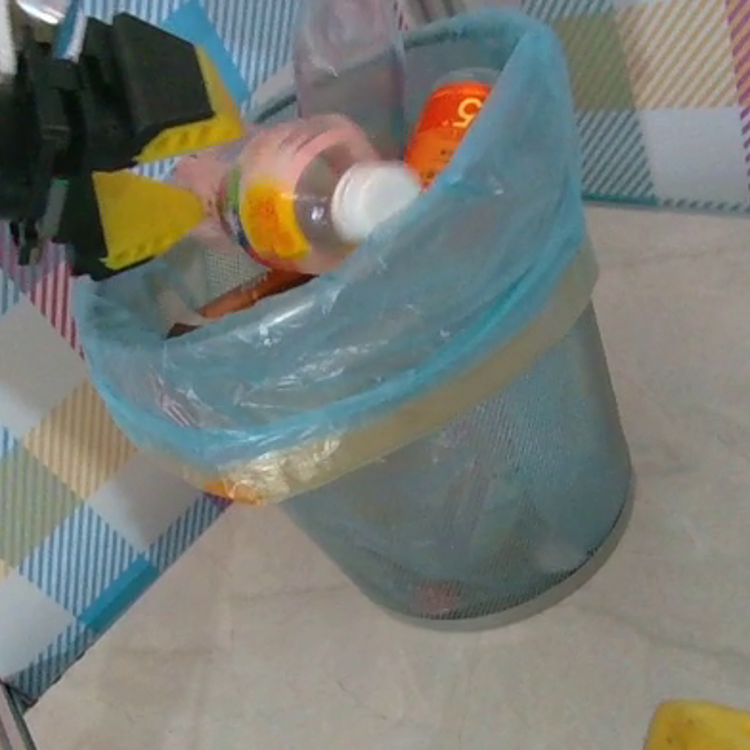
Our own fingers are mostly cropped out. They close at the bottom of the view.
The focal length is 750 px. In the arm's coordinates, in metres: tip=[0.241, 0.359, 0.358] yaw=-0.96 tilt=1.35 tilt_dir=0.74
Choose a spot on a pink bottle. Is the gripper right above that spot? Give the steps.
Pink bottle: pixel (286, 190)
Spot straight below the gripper: below the image
Error right in the image: about -0.016 m
Error up in the image: about 0.276 m
Image right, in the arm's axes = (cos(yaw), sin(yaw)) = (cos(-0.96), sin(-0.96)) = (0.574, -0.819)
Image up, in the arm's axes = (-sin(yaw), cos(yaw)) = (0.819, 0.574)
Move = error right * image right + error up * image up = -0.016 * (0.574, -0.819) + 0.276 * (0.819, 0.574) = (0.217, 0.172) m
Target = tip + move = (0.241, 0.359) + (0.217, 0.172) = (0.458, 0.531) m
Length of the move = sqrt(0.217^2 + 0.172^2) = 0.277 m
Lined up (within 0.02 m)? 0.277 >= 0.02, so no
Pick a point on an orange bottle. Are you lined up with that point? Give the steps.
Orange bottle: pixel (452, 119)
Spot straight below the gripper: below the image
Error right in the image: about 0.060 m
Error up in the image: about 0.311 m
Image right, in the arm's axes = (cos(yaw), sin(yaw)) = (cos(-0.96), sin(-0.96)) = (0.574, -0.819)
Image up, in the arm's axes = (-sin(yaw), cos(yaw)) = (0.819, 0.574)
Move = error right * image right + error up * image up = 0.060 * (0.574, -0.819) + 0.311 * (0.819, 0.574) = (0.289, 0.129) m
Target = tip + move = (0.241, 0.359) + (0.289, 0.129) = (0.530, 0.488) m
Length of the move = sqrt(0.289^2 + 0.129^2) = 0.316 m
Lined up (within 0.02 m)? 0.316 >= 0.02, so no
